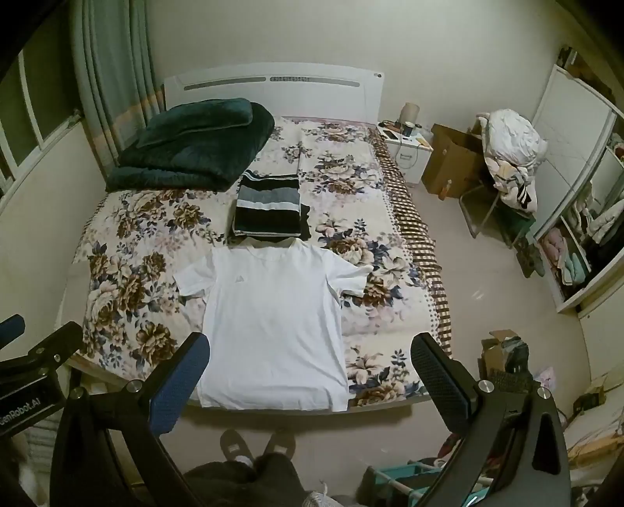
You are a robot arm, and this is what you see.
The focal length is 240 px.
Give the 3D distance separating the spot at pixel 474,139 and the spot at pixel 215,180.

Approximately 2320 millimeters.

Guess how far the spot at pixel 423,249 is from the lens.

Approximately 967 millimeters.

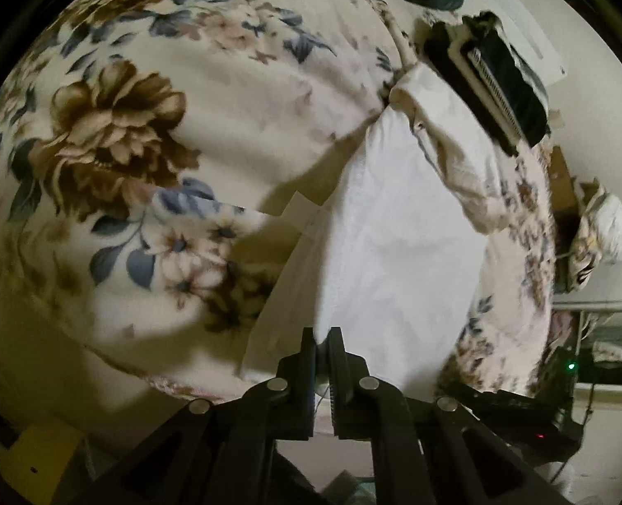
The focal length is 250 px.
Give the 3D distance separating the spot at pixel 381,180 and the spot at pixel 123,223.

Approximately 198 millimeters.

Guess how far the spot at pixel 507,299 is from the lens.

Approximately 307 millimeters.

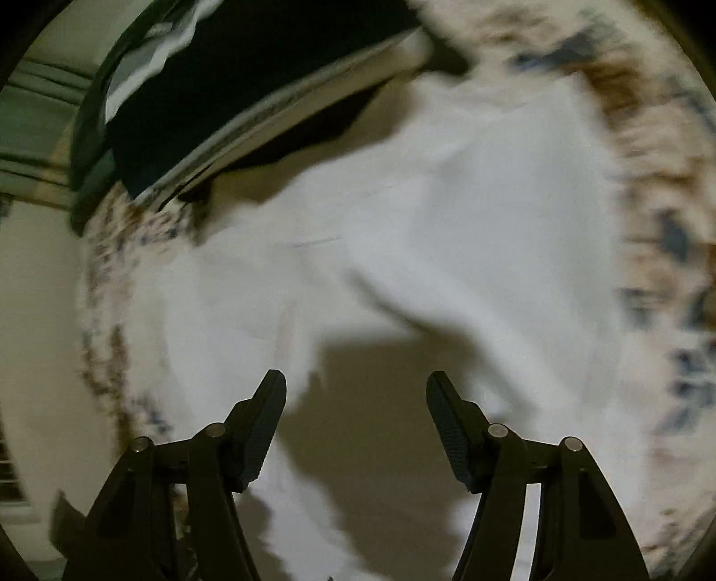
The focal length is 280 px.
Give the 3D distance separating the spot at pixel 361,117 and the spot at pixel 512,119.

Approximately 115 millimeters.

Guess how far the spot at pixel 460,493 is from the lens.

Approximately 135 millimeters.

